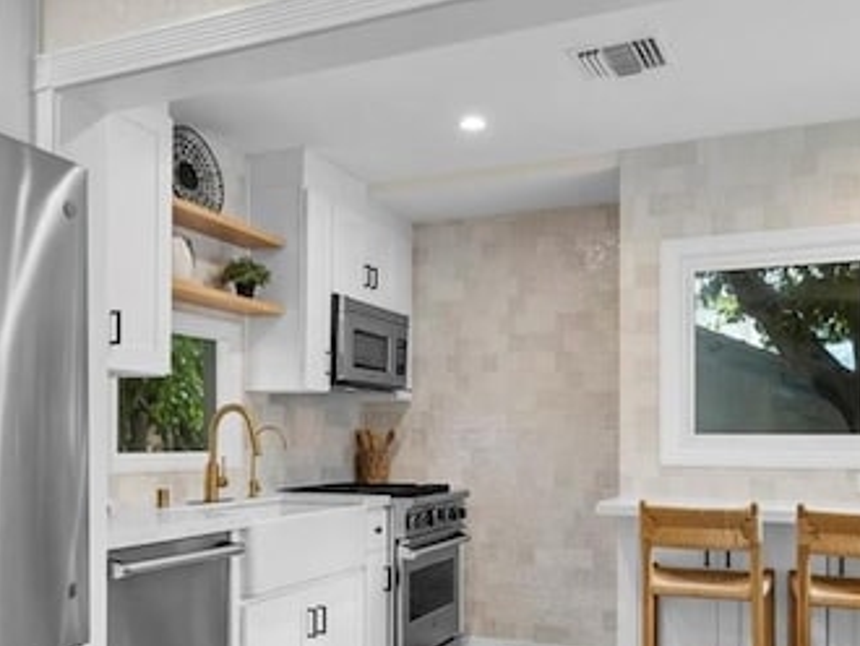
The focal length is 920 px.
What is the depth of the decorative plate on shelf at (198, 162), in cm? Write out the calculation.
Opposite edges: (196, 129), (198, 205)
True size: about 31.6 cm
Apparent size = sqrt((198 - 196)^2 + (205 - 129)^2) = 76 px
Distance from the camera = focal length * true size / apparent size = 920 * 31.6 / 76 = 382.5 cm
